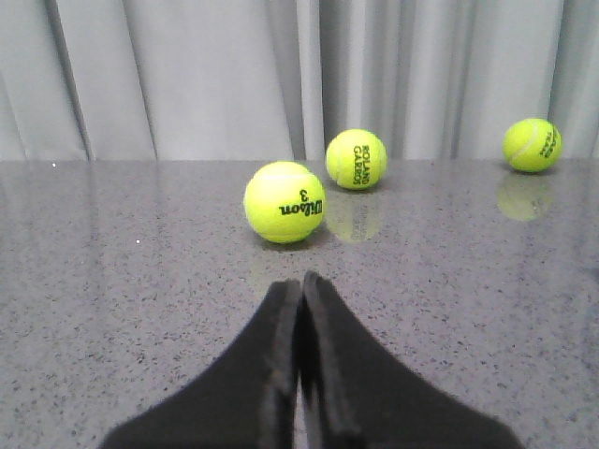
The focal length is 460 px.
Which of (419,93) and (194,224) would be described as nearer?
(194,224)

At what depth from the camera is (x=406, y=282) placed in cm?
32.5

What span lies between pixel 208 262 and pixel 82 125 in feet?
1.33

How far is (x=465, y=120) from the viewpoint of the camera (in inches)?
26.04

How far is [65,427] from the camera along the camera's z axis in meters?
0.21

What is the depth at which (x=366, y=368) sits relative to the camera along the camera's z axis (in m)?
0.08

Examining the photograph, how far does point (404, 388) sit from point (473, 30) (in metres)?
0.64

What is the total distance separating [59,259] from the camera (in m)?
0.37

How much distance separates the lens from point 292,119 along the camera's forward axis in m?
0.65

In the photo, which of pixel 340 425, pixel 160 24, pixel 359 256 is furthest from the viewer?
pixel 160 24

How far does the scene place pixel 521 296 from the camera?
30.7cm

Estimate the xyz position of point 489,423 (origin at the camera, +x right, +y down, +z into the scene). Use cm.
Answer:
(2.5, 2.9, 6.1)

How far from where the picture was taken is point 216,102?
0.63 meters

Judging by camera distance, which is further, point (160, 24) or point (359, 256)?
point (160, 24)

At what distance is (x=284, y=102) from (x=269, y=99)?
2.2 centimetres

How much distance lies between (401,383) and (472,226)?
374mm

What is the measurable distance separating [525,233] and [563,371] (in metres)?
0.19

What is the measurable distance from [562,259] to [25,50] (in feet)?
2.14

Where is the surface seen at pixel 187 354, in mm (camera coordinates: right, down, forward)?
(-63, 84, 257)

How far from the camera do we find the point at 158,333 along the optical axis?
0.28 metres

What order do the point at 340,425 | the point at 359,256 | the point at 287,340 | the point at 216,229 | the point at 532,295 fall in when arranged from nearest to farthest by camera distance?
1. the point at 340,425
2. the point at 287,340
3. the point at 532,295
4. the point at 359,256
5. the point at 216,229

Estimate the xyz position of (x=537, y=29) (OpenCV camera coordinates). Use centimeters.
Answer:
(30.0, -22.0, 58.4)
